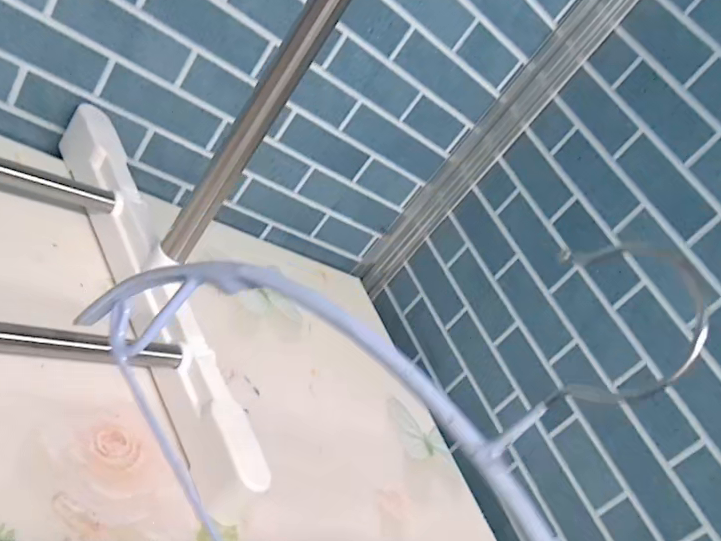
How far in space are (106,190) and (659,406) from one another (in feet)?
1.814

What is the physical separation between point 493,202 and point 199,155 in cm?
36.1

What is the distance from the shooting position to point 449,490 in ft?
2.287

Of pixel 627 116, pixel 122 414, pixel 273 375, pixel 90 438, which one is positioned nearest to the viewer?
pixel 90 438

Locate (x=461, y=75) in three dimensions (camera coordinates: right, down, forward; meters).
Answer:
(0.107, -0.191, 0.824)

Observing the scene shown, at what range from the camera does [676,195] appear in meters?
0.734

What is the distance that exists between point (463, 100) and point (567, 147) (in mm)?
129

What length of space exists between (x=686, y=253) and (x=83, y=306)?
570mm

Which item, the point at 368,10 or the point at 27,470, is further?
the point at 368,10

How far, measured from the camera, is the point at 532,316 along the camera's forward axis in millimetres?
799

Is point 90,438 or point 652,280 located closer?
point 90,438

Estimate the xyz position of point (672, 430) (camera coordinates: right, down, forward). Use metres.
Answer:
(0.301, 0.151, 0.667)

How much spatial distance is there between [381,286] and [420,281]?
62 millimetres

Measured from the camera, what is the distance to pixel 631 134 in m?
0.784

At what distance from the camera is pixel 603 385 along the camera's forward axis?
72.3 cm

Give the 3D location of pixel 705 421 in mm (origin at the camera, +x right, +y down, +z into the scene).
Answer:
(323, 139, 651)

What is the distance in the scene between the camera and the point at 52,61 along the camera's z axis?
1.994 ft

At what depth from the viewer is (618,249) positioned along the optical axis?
2.481 ft

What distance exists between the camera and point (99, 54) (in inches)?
24.63

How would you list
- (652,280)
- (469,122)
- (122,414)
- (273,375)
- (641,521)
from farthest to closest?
1. (469,122)
2. (652,280)
3. (641,521)
4. (273,375)
5. (122,414)

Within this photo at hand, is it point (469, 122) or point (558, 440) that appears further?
point (469, 122)

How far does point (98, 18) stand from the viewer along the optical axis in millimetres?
608

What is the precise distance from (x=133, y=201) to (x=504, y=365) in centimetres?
45.9
